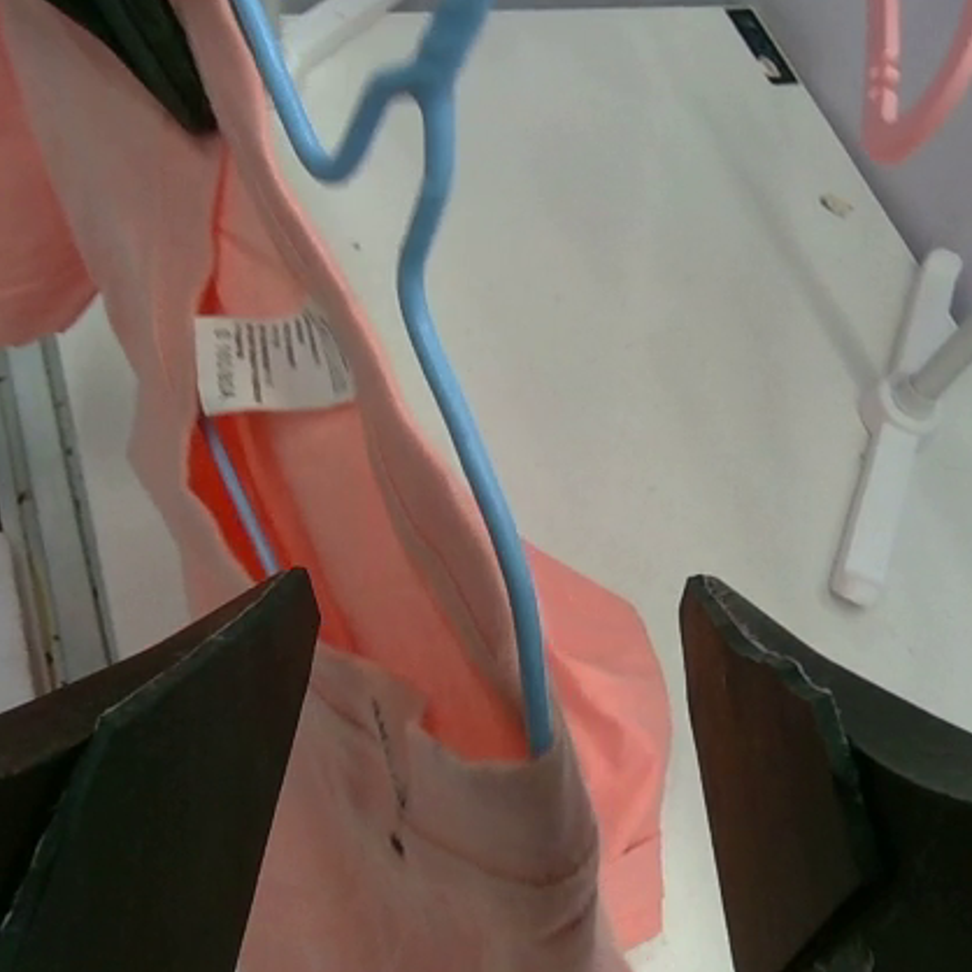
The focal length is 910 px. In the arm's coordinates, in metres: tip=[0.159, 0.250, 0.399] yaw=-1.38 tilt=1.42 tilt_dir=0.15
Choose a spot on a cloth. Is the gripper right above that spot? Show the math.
Cloth: at (398, 754)
Going straight down, the gripper lands at: (483, 615)
Offset right in the image ≈ -0.008 m
Offset up in the image ≈ -0.017 m
Image right, in the arm's axes = (cos(yaw), sin(yaw)) = (cos(-1.38), sin(-1.38)) = (0.190, -0.982)
Image up, in the arm's axes = (-sin(yaw), cos(yaw)) = (0.982, 0.190)
Move = offset right × image right + offset up × image up = -0.008 × (0.190, -0.982) + (-0.017) × (0.982, 0.190) = (-0.018, 0.005) m
Target = tip + move = (0.159, 0.250) + (-0.018, 0.005) = (0.141, 0.255) m
Distance to move = √((-0.018)² + 0.005²) = 0.019 m
Lined up (within 0.02 m)? 0.019 < 0.02, so yes
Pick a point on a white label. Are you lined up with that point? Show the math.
White label: at (259, 366)
Going straight down, the gripper lands at: (483, 615)
Offset right in the image ≈ -0.047 m
Offset up in the image ≈ 0.062 m
Image right, in the arm's axes = (cos(yaw), sin(yaw)) = (cos(-1.38), sin(-1.38)) = (0.190, -0.982)
Image up, in the arm's axes = (-sin(yaw), cos(yaw)) = (0.982, 0.190)
Move = offset right × image right + offset up × image up = -0.047 × (0.190, -0.982) + 0.062 × (0.982, 0.190) = (0.052, 0.058) m
Target = tip + move = (0.159, 0.250) + (0.052, 0.058) = (0.211, 0.308) m
Distance to move = √(0.052² + 0.058²) = 0.078 m
Lined up (within 0.02 m)? 0.078 ≥ 0.02, so no
